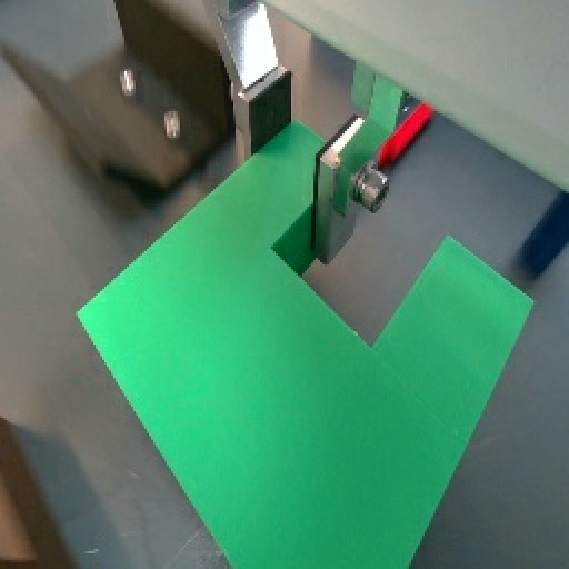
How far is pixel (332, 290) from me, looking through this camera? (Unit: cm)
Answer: ~17.7 cm
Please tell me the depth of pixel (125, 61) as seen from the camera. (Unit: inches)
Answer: ~10.1 in
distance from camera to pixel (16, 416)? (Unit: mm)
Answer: ~149 mm
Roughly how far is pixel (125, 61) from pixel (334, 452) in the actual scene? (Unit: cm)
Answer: ~26.0 cm
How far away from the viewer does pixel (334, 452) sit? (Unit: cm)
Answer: ~9.9 cm
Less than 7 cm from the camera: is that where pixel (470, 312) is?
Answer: nope
